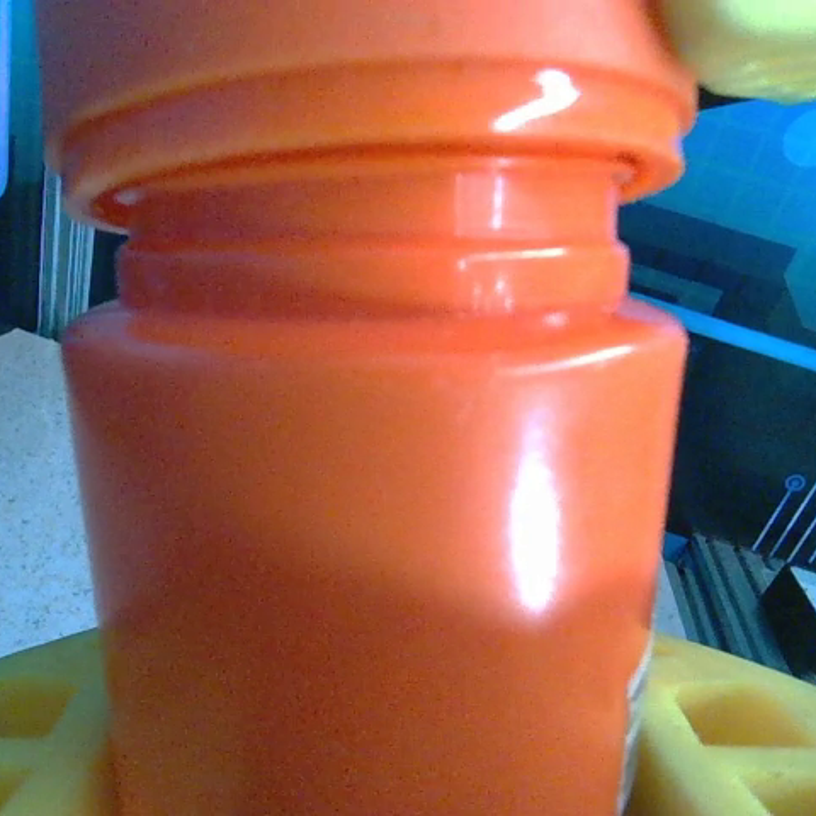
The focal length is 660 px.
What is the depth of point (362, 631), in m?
0.047
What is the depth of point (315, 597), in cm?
4.7
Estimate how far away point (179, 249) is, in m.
0.050
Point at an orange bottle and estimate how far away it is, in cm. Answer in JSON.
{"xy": [374, 391], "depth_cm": 4.4}
